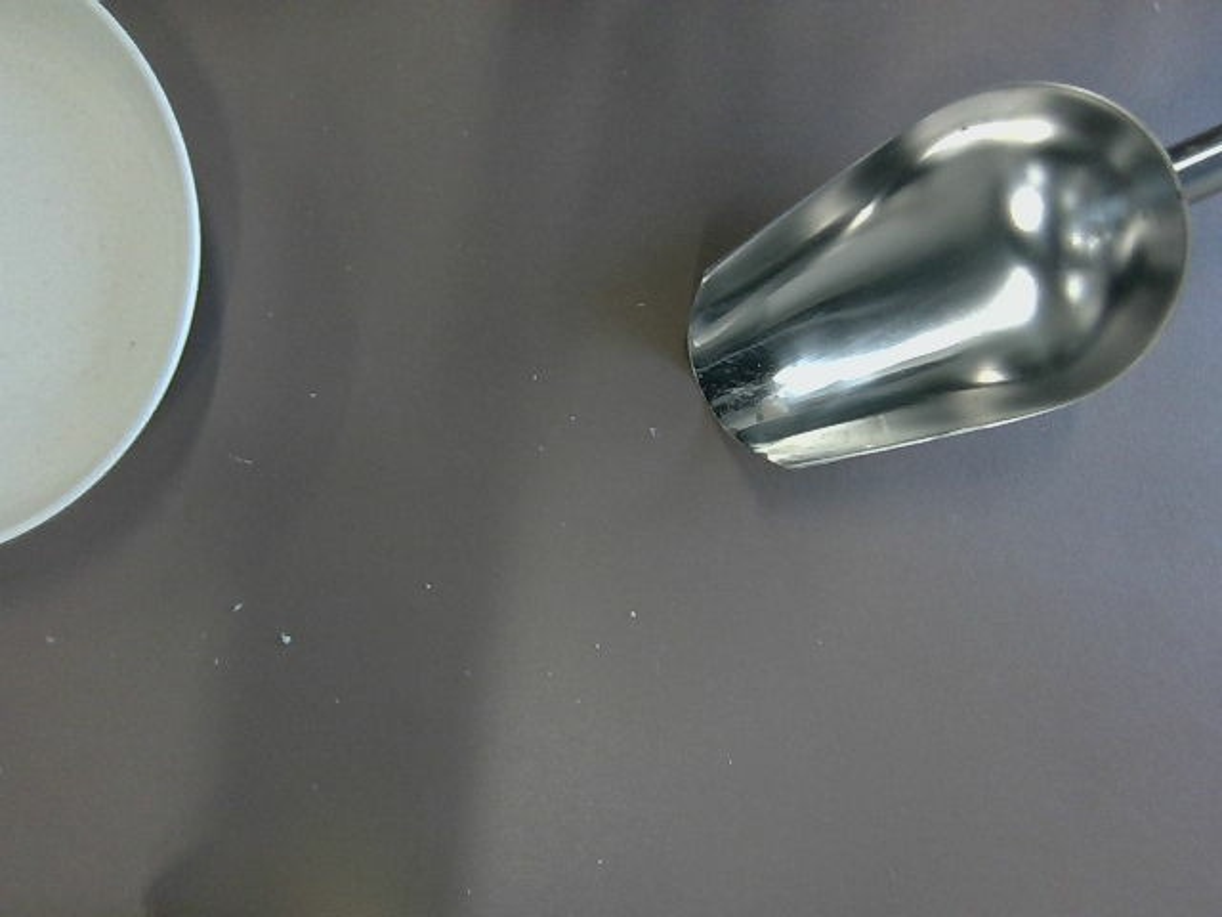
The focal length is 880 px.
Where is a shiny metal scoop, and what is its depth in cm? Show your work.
Pixel: (982, 272)
Opposite edges: (915, 124), (1013, 419)
Apparent size = √((1013 − 915)² + (419 − 124)²) = 311 px
Physical size ≈ 9.8 cm
Depth = focal length × physical size / apparent size = 880 × 9.8 / 311 = 27.7 cm
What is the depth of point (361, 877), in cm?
30.5
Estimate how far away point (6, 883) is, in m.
0.302
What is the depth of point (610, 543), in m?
0.302
